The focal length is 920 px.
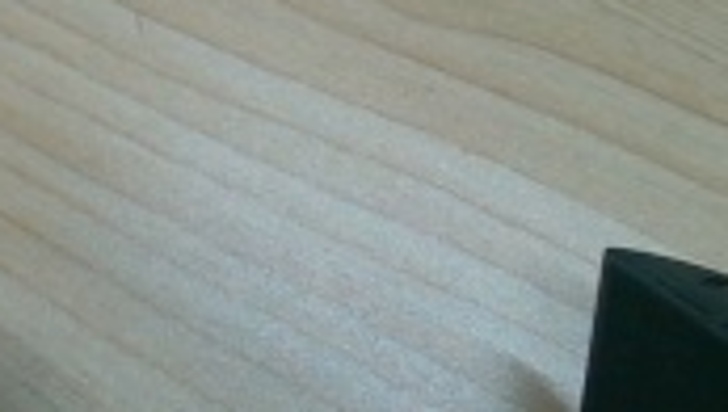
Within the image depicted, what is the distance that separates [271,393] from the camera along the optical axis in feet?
0.347

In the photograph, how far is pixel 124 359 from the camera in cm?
10.5

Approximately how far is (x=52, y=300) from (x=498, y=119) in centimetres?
6.6

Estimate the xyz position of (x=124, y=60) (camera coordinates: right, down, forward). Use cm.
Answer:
(-3.4, -2.1, 12.8)

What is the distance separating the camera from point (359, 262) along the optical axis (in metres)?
0.117

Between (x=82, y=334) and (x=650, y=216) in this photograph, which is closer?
(x=82, y=334)

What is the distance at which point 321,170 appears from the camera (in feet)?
0.405

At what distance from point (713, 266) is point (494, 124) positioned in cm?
3.2

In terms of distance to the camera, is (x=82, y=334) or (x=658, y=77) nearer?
(x=82, y=334)

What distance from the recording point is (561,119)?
0.134 m

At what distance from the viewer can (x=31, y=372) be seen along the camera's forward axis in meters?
0.102

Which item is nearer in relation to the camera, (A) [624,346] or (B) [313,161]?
(A) [624,346]

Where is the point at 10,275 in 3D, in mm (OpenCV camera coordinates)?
(-43, 9, 107)

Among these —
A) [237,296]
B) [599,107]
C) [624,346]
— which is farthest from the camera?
[599,107]

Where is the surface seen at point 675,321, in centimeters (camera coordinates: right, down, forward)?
(2.5, 1.0, 8.1)

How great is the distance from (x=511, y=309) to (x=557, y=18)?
50 millimetres

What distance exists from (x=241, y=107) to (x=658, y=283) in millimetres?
62

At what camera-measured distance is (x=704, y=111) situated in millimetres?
139

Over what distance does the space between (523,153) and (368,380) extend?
4.0 centimetres

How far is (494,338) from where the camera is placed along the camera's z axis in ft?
0.376

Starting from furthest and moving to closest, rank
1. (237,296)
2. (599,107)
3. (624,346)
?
(599,107)
(237,296)
(624,346)

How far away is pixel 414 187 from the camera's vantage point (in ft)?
0.408

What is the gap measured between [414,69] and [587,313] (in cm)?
4.1
